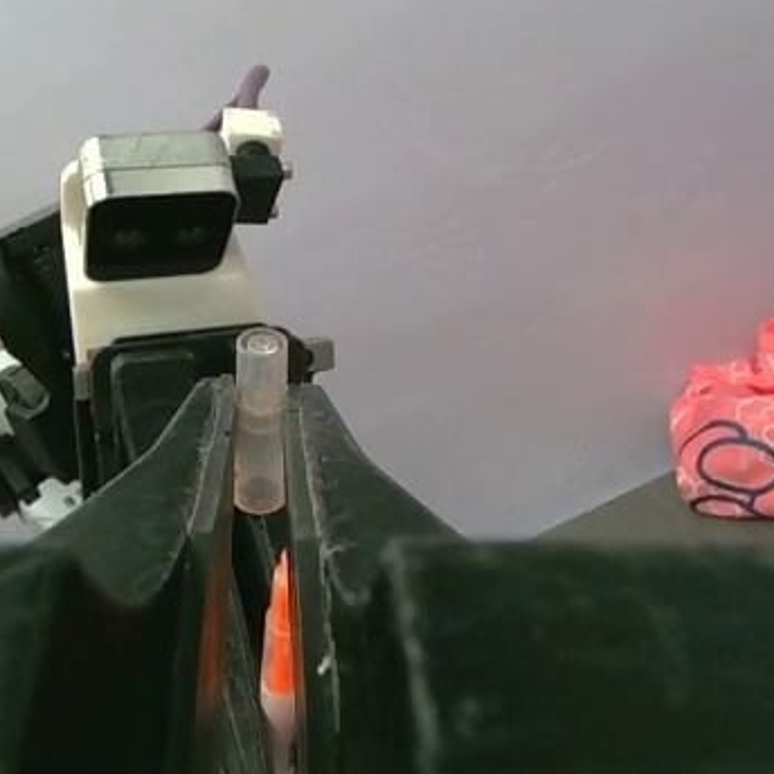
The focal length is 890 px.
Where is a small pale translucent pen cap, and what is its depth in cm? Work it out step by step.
Location: (264, 358)
Edge pixels: (258, 514), (262, 329)
Apparent span = sqrt((262 - 258)^2 + (514 - 329)^2) = 185 px
True span ≈ 3.0 cm
Distance from the camera = focal length * true span / apparent span = 890 * 3.0 / 185 = 14.4 cm
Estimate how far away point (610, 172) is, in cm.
83.2
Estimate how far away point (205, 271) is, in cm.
27.1
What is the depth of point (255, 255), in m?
0.82
